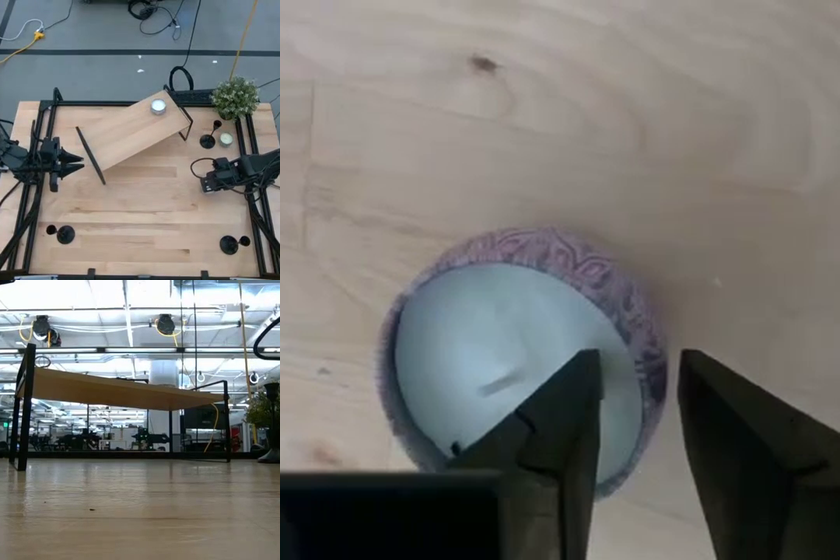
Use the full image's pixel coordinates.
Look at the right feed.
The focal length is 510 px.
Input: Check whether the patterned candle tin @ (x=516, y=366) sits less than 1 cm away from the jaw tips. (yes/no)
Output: No
